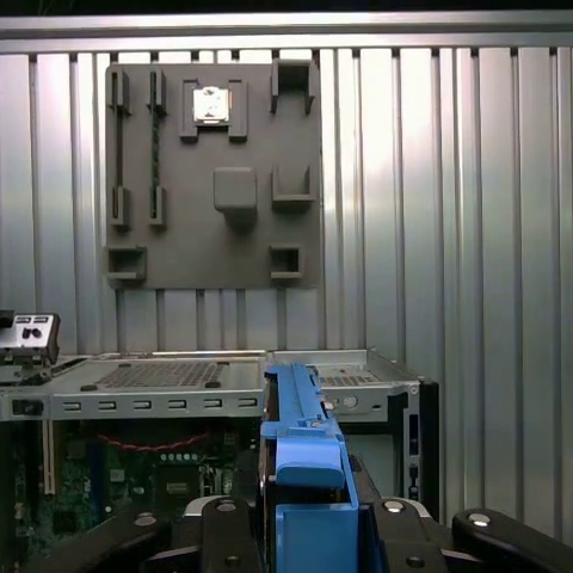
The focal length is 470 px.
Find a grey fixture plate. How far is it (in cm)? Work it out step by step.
Location: (213, 240)
Edges: (212, 63), (212, 287)
Apparent span = 287 - 63 = 224 px
Real span: about 21.6 cm
Depth = focal length * real span / apparent span = 470 * 21.6 / 224 = 45.3 cm
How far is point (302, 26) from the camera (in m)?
0.465
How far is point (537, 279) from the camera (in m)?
0.475
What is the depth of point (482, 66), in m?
0.470
